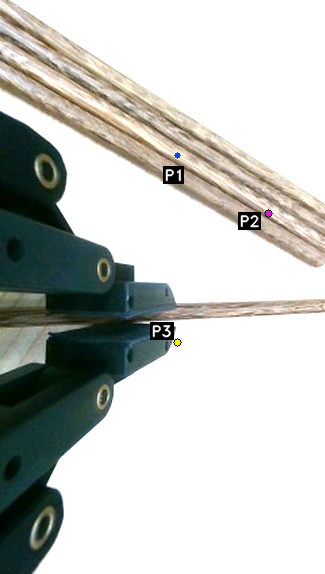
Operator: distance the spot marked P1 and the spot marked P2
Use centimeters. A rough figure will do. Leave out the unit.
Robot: 5
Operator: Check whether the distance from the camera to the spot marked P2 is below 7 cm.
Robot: Nope
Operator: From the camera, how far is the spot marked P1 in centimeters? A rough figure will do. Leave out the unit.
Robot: 11
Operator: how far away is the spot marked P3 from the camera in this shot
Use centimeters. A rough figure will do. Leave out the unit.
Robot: 12
